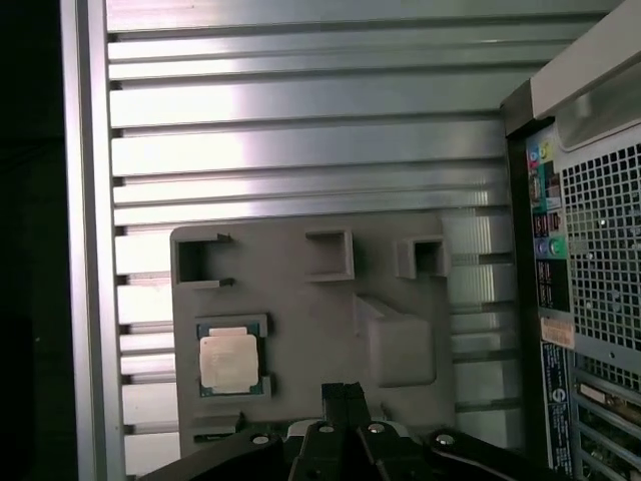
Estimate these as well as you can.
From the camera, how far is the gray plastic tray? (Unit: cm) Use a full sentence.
The image puts the gray plastic tray at a depth of 29 centimeters.

